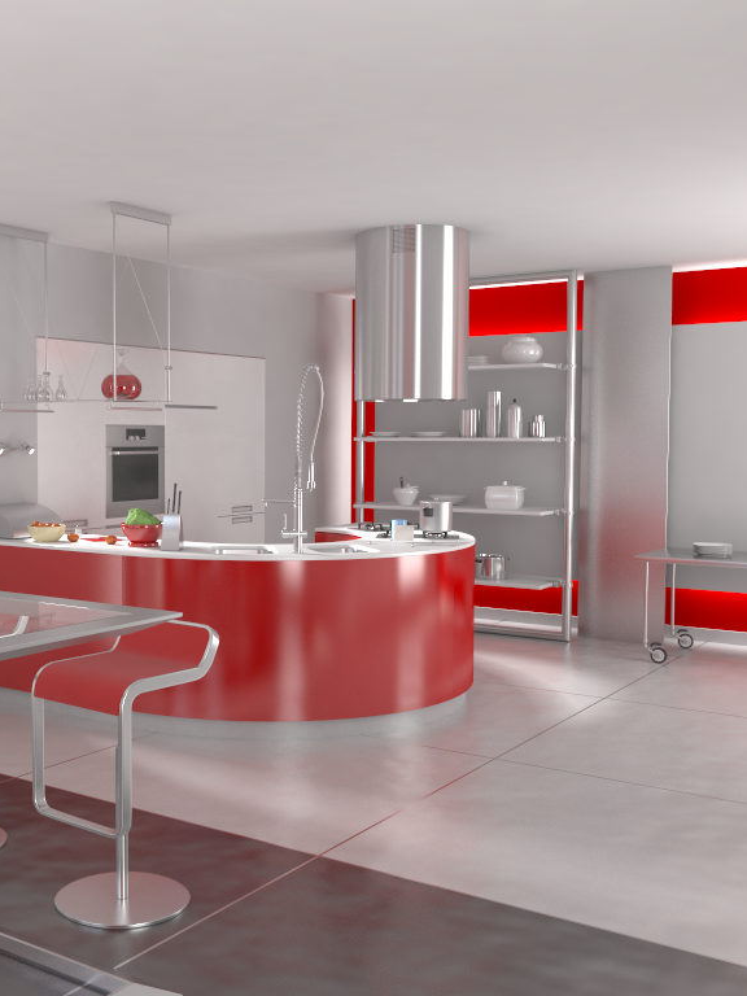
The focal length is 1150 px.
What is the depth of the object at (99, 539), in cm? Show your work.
Opposite edges: (79, 537), (125, 540)
Real span ≈ 24.9 cm
Apparent span = √((125 − 79)² + (540 − 537)²) = 46 px
Distance from the camera = focal length × real span / apparent span = 1150 × 24.9 / 46 = 622.5 cm
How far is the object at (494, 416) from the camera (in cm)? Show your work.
Opposite edges: (493, 390), (492, 437)
Real span ≈ 33.7 cm
Apparent span = √((493 − 492)² + (437 − 390)²) = 47 px
Distance from the camera = focal length × real span / apparent span = 1150 × 33.7 / 47 = 824.6 cm
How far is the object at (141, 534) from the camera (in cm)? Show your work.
Opposite edges: (121, 529), (162, 530)
Real span ≈ 20.9 cm
Apparent span = √((162 − 121)² + (530 − 529)²) = 41 px
Distance from the camera = focal length × real span / apparent span = 1150 × 20.9 / 41 = 586.2 cm
